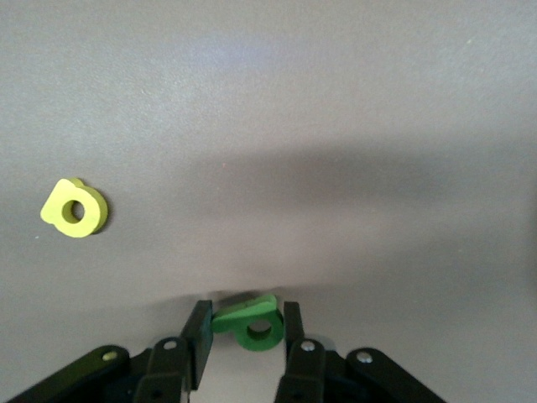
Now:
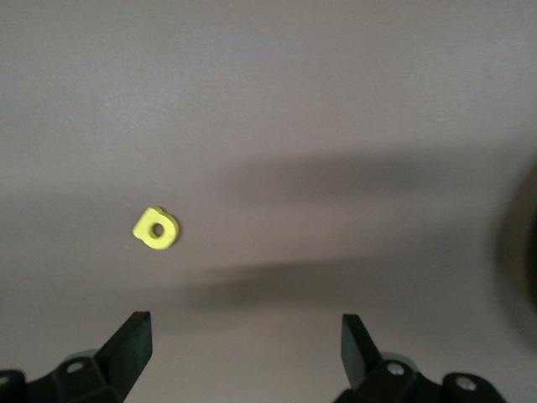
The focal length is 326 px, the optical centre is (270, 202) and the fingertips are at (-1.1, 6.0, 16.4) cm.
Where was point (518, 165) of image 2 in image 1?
out of view
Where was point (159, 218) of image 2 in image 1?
[76, 194]
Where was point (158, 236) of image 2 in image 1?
[79, 220]
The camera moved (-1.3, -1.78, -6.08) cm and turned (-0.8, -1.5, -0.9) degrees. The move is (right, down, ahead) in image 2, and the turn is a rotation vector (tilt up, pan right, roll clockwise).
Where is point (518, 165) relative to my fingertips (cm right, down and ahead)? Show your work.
Same point in image 1: out of view, so can't triangulate
Depth ≈ 20.7 cm
Right of the camera ≈ 16.0 cm
Down from the camera ≈ -2.4 cm
Offset = (right, down, depth) − fingertips = (16.0, -2.4, 20.7) − (-1.1, 6.0, 16.4) = (17.1, -8.4, 4.3) cm
Between the fingers? no
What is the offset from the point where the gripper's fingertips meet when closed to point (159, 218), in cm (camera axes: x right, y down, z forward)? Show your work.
Same point in image 1: (76, 194)
Lens distortion: small
With the camera's turn undone = (76, 194) rotated by (0.8, 1.5, 0.9) degrees = (87, 187)
Shift in x = 87 − 159 = -72 px
Pixels from centre = 87 − 270 = -183 px
Depth = (focal length × move right − pixels from centre × move ahead) ÷ shift = (326 × (-1.3) − (-183) × (-6.08)) ÷ (-72) = (-423.8 − 1112.64) ÷ (-72) = -1536.44 ÷ (-72) = 21.3 cm
Right of the camera = (x − centre x) × depth ÷ focal length = (159 − 270) × 21.3 ÷ 326 = -7.3 cm
Down from the camera = (y − centre y) × depth ÷ focal length = (218 − 202) × 21.3 ÷ 326 = 1.0 cm
Offset = (right, down, depth) − fingertips = (-7.3, 1.0, 21.3) − (-1.1, 6.0, 16.4) = (-6.2, -5.0, 4.9) cm
Between the fingers? no
